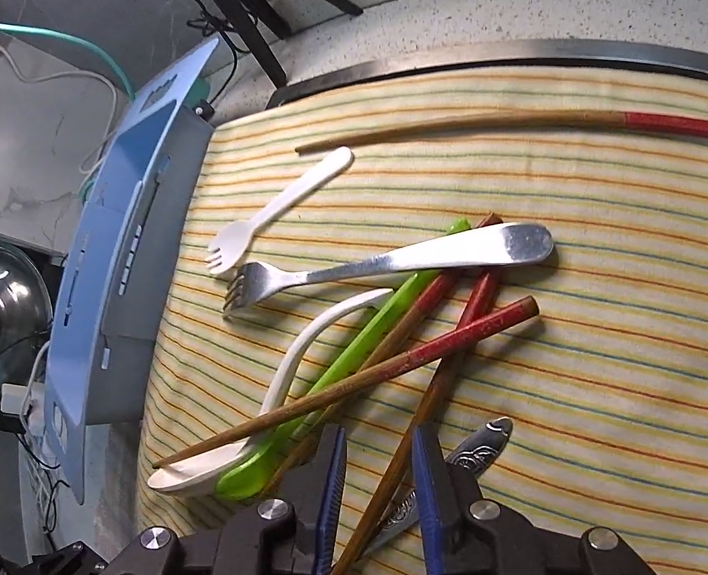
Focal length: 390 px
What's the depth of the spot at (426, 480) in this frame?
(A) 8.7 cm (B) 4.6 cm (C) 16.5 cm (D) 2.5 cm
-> A
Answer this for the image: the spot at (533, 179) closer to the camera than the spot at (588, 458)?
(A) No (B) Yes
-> A
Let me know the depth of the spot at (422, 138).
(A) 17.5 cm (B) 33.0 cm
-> A
